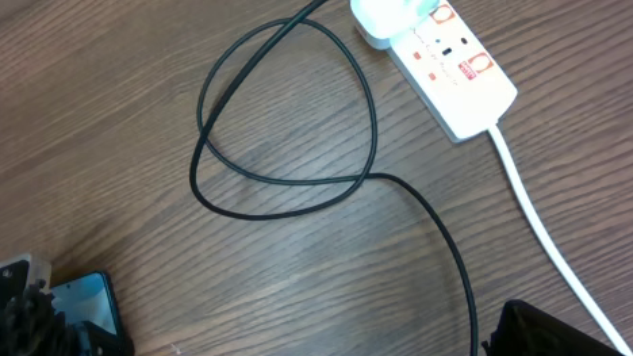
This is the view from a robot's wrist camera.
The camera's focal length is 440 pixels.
Q1. Please tell me the depth of pixel (509, 148) as seen from the camera.
A1. 38.6 cm

Q2. distance from camera to pixel (632, 237)?
A2. 37.0 cm

Q3. Pixel (487, 123) is how far from the camera?
A3. 36.8 cm

Q4. distance camera pixel (452, 2)
A4. 40.4 cm

Q5. Range to pixel (287, 298)?
A5. 38.9 cm

Q6. Can you estimate how far pixel (509, 148) is from pixel (487, 123)?
A6. 3.5 cm

Q7. What distance separates pixel (369, 108) from pixel (632, 237)?
A7. 23.4 cm

